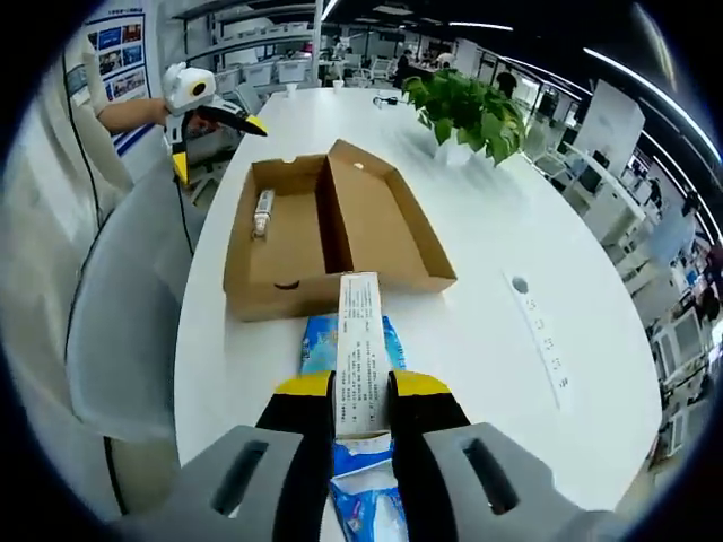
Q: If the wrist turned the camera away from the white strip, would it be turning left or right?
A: Left
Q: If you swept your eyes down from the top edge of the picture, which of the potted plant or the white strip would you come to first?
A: The potted plant
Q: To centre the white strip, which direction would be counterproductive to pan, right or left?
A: Left
